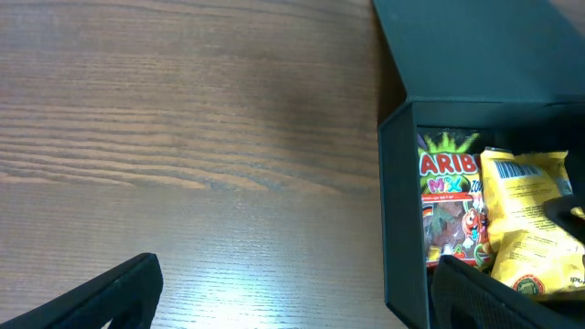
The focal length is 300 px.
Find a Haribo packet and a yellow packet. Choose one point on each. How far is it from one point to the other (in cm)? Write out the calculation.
Haribo packet: pixel (449, 201), depth ≈ 28.5 cm
Yellow packet: pixel (529, 219), depth ≈ 26.4 cm
Difference in the image plane ≈ 6.4 cm
Depth difference = 28.5 - 26.4 = 2.1 cm
Straight-line distance = √(difference in the image plane² + depth difference²) = √(6.4² + 2.1²) = 6.7 cm
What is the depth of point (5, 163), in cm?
29.5
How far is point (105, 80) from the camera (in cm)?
31.1
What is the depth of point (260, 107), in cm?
31.3
